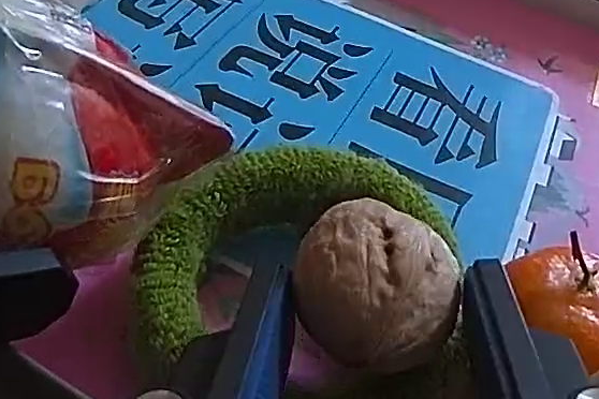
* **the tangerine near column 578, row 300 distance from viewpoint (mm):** 125
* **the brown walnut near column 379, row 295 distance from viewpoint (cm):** 10.8
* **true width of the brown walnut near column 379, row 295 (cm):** 3.1
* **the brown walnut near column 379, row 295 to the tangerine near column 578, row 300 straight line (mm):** 44
